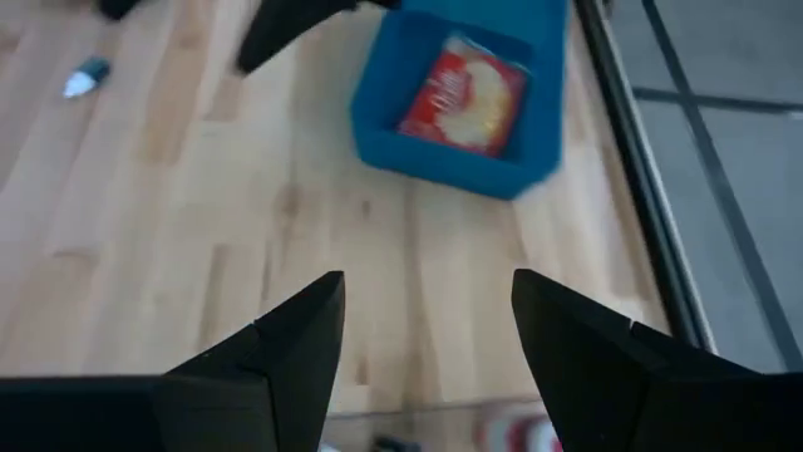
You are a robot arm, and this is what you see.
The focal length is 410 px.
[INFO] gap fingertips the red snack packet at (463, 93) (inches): 13.9
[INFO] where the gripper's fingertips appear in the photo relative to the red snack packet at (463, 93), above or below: below
